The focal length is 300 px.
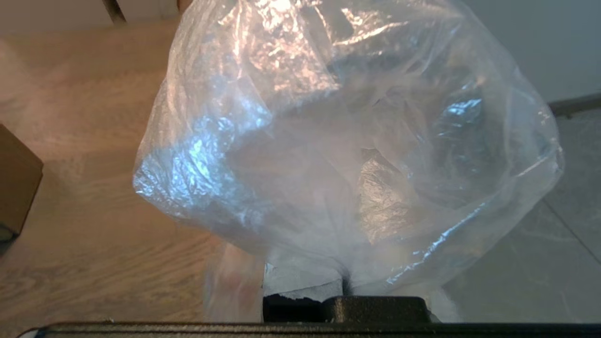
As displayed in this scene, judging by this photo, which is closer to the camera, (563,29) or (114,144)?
(563,29)

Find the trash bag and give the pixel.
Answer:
(348, 154)

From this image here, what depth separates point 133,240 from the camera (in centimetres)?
83.9

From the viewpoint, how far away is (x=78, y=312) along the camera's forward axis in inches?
28.51

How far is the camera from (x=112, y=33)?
5.335ft

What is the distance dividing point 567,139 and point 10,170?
179.2 centimetres

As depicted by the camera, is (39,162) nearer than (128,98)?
Yes

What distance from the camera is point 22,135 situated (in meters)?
1.115

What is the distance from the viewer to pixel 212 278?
0.756m

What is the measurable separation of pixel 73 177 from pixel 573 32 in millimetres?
1581

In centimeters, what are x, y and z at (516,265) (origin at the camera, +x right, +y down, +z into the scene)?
(54.7, 24.1, 76.4)

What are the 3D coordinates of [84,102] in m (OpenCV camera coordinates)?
(-0.908, -0.287, 1.248)

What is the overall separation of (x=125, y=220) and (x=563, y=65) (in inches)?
55.93

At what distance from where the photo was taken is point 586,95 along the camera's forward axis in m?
1.087

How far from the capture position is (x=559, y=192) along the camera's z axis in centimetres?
90.5

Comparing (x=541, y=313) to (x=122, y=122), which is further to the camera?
(x=122, y=122)

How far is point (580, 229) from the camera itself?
32.56 inches

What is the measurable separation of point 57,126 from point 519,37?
5.184ft
